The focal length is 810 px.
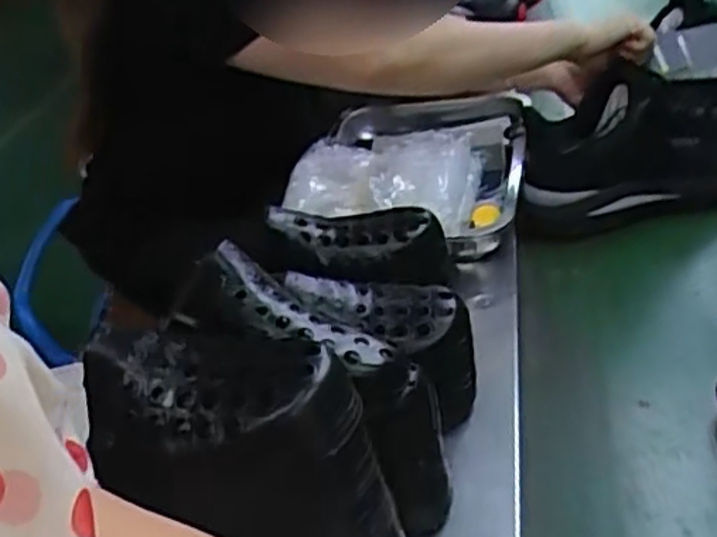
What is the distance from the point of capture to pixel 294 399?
42.2 cm

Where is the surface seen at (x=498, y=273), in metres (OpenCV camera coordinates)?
(0.143, 0.005, 0.816)

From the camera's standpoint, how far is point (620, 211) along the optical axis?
0.837 metres

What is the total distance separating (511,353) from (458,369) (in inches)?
4.13

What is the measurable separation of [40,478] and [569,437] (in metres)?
0.533

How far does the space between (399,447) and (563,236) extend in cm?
39.6

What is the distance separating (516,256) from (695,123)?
0.238 meters

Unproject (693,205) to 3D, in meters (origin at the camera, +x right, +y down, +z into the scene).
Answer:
(0.357, -0.067, 0.844)

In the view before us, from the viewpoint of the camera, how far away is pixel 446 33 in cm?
73.5

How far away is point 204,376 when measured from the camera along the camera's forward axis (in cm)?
44.5

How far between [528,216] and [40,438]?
0.702 m

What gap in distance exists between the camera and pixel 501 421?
633 millimetres

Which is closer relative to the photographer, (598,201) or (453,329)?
(453,329)

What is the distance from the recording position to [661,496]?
0.574m

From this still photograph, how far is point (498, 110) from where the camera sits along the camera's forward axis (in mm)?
986

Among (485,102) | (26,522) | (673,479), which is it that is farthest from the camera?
(485,102)

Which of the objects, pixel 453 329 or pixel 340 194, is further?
pixel 340 194

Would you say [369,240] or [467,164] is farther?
[467,164]

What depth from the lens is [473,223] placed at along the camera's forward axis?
0.805 meters

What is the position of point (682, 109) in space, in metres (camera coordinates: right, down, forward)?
(0.337, -0.166, 0.825)

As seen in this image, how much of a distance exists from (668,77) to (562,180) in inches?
5.92

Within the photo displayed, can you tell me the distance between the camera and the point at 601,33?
790 mm

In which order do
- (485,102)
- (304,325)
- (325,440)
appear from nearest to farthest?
(325,440) → (304,325) → (485,102)
